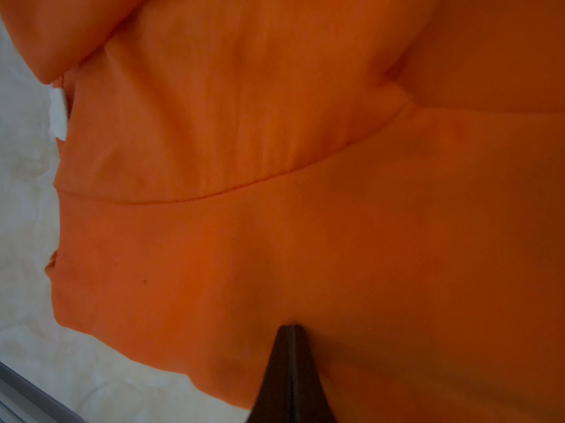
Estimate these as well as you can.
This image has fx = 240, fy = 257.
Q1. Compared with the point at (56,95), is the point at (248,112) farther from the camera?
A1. No

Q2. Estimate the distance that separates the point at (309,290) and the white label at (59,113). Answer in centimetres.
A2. The direct distance between the point at (309,290) and the white label at (59,113) works out to 17.2 centimeters.

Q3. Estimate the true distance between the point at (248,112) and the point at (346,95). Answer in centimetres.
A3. The real-world distance between the point at (248,112) and the point at (346,95) is approximately 3.6 centimeters.

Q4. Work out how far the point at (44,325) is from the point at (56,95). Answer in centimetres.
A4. The 3D distance between the point at (44,325) and the point at (56,95) comes to 17.1 centimeters.

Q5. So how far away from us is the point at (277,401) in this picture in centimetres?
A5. The distance between the lens and the point at (277,401) is 6.2 centimeters.

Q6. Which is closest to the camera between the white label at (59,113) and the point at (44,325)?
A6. Comparing the white label at (59,113) and the point at (44,325), the smaller distance from the camera belongs to the white label at (59,113).

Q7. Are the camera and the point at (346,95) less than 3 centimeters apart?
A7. No

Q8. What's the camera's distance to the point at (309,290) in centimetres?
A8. Relative to the camera, the point at (309,290) sits at a depth of 8.8 centimeters.

